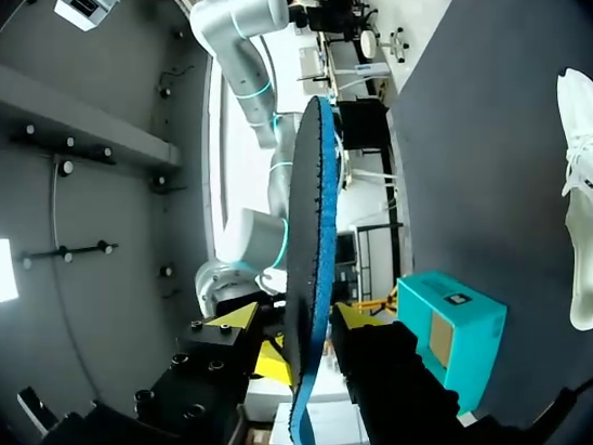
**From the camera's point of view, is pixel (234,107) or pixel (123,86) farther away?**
pixel (234,107)

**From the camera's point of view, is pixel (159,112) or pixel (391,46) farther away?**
pixel (159,112)

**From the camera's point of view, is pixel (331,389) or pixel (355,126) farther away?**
pixel (331,389)

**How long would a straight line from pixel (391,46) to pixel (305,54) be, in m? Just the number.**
1.85

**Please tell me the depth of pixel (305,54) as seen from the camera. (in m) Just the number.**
3.14

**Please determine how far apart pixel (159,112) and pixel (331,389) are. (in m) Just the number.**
4.86

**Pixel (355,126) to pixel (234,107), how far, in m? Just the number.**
2.27

